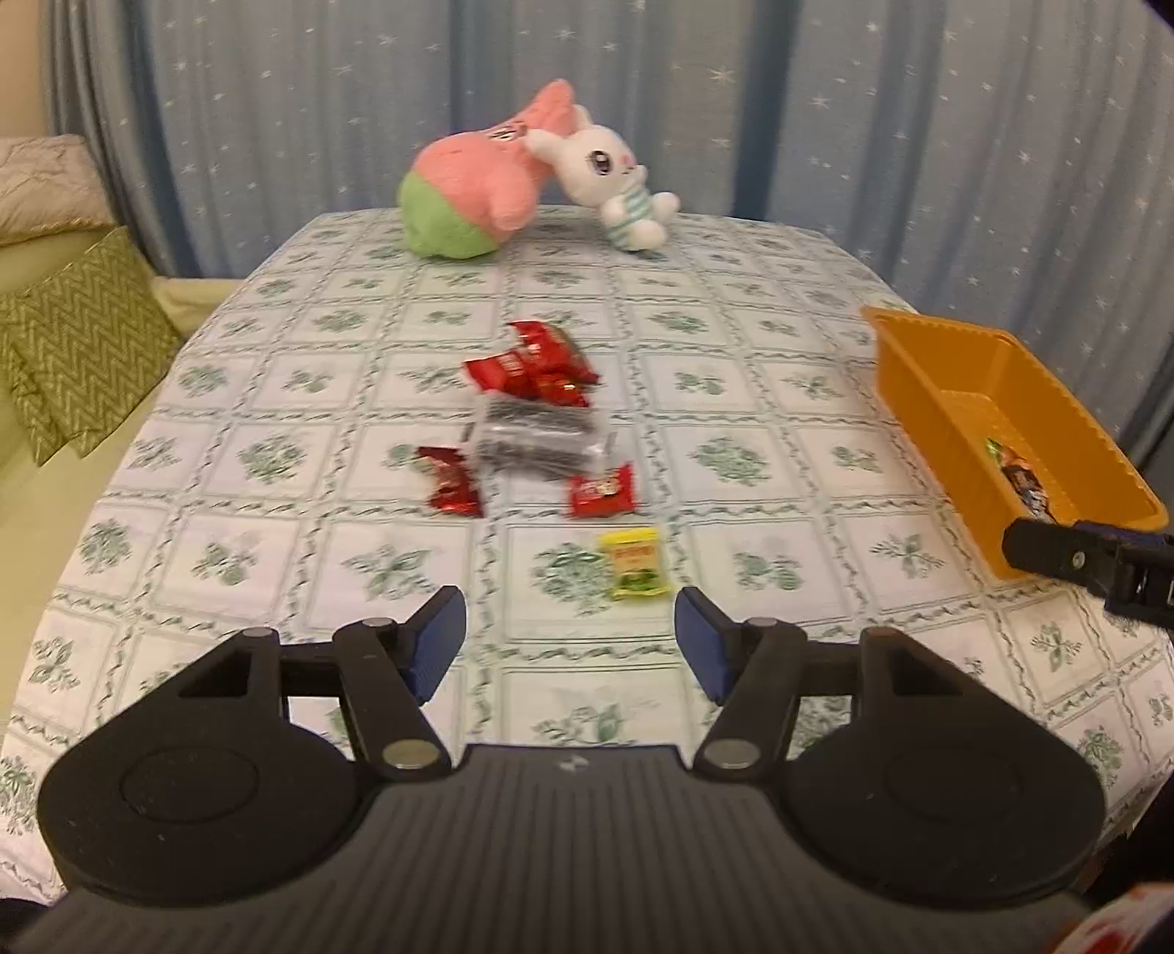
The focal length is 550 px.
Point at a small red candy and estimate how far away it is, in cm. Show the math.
Pixel: (609, 494)
Edges: (570, 497), (632, 487)
Span in the image = √((632 − 570)² + (497 − 487)²) = 63 px
Physical span ≈ 3.5 cm
Distance = focal length × physical span ÷ span in the image = 550 × 3.5 ÷ 63 = 30.6 cm
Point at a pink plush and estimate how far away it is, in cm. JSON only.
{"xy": [486, 173], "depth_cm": 49.9}
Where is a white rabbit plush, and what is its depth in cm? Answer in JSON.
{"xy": [596, 170], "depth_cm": 53.5}
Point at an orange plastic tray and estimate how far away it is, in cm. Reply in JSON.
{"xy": [960, 385], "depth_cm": 44.6}
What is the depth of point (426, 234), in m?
0.532
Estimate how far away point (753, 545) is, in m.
0.304
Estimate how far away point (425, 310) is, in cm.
48.0
